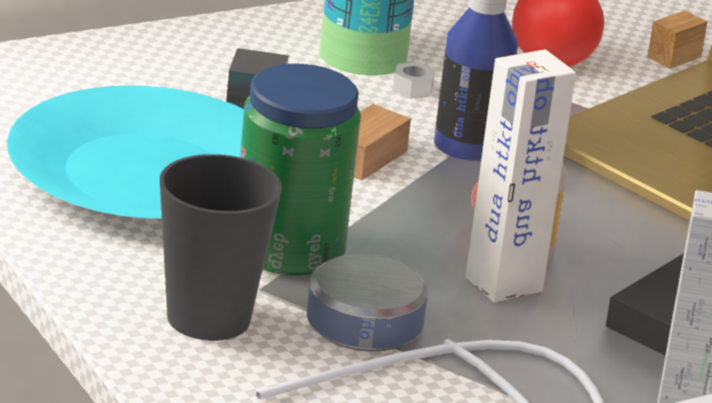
which one is more distant the block at (677, 39) or the jar at (305, 159)
Answer: block
Need the farther of point (387, 55) and point (492, 193) from the camera.
Answer: point (387, 55)
What is the direct line distance between point (227, 139) and the block at (677, 39), in meters? Leave out the unit.
Answer: 0.44
